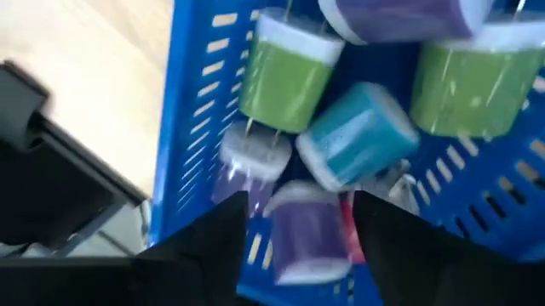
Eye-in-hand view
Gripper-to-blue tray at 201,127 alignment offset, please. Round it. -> 4 cm to the left and 3 cm up should do it.
